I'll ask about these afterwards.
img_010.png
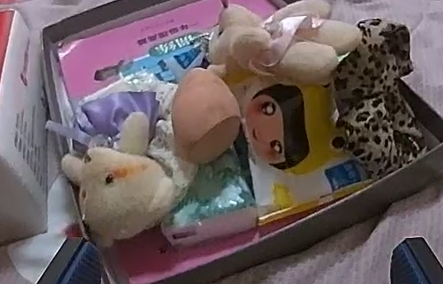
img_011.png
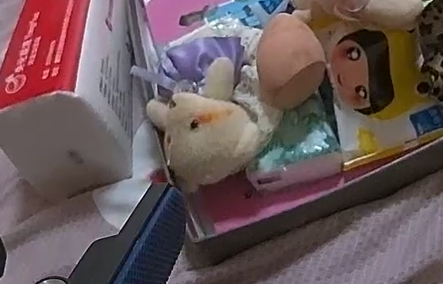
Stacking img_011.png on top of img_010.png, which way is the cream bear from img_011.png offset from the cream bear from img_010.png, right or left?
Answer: right
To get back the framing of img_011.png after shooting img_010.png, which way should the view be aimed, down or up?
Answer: down
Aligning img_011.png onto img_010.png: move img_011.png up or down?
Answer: down
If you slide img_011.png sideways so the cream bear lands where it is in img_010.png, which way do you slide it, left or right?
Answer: left
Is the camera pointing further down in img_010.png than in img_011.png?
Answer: no
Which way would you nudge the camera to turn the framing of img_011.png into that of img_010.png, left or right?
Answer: right
